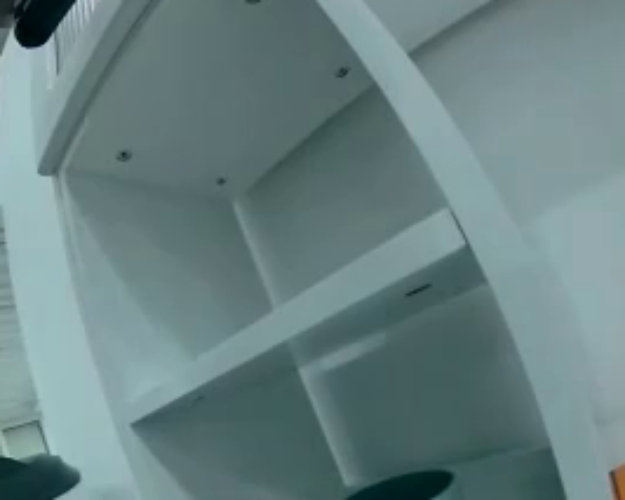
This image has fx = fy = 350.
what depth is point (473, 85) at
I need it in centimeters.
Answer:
34.8 cm.
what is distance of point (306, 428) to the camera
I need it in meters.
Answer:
0.356 m.
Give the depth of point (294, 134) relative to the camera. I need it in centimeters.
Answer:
41.1 cm.
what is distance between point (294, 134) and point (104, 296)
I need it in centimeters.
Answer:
26.3 cm.
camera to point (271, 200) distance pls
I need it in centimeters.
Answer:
45.5 cm.
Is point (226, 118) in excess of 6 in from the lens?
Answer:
Yes.
